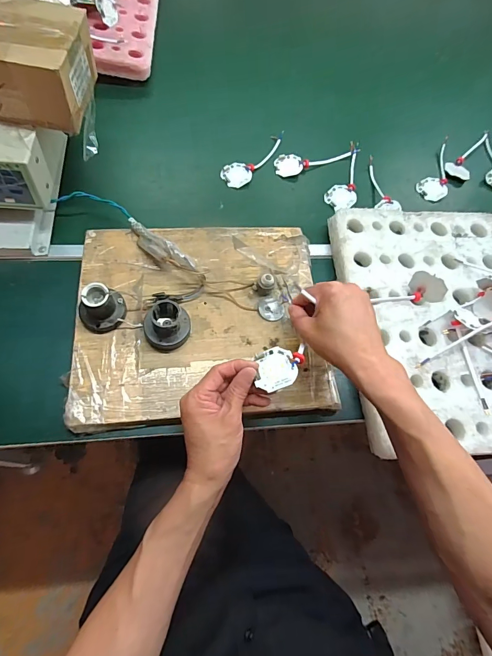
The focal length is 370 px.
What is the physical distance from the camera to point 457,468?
0.350m

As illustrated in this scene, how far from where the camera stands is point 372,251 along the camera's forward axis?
1.825 feet

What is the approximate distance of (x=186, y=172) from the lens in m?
0.621

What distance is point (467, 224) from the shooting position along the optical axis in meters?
0.602

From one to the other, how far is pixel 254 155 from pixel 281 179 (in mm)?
106

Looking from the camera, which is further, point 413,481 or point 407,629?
point 407,629

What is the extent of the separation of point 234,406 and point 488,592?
0.876 feet

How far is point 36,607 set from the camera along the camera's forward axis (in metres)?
0.974

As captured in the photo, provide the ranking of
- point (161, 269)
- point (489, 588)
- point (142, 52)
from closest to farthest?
point (489, 588)
point (161, 269)
point (142, 52)

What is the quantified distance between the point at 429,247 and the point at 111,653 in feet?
2.033

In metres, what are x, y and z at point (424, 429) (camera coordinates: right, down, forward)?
(0.164, 0.092, 0.350)

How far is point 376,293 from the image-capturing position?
53.2cm

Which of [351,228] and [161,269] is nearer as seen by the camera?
[161,269]

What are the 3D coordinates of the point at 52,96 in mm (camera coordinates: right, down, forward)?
(-224, -270, 399)

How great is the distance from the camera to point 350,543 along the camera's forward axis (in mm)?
1117

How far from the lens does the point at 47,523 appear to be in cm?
102.8

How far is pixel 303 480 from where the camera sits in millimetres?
1167

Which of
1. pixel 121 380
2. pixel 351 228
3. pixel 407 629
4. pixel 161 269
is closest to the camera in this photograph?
pixel 121 380

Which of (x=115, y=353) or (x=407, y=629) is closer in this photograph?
(x=115, y=353)

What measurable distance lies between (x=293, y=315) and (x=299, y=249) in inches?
6.04

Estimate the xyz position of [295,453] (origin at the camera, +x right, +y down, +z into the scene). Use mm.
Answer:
(155, 389, 1185)

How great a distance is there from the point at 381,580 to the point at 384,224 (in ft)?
3.356

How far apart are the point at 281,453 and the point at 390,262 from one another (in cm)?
80.1
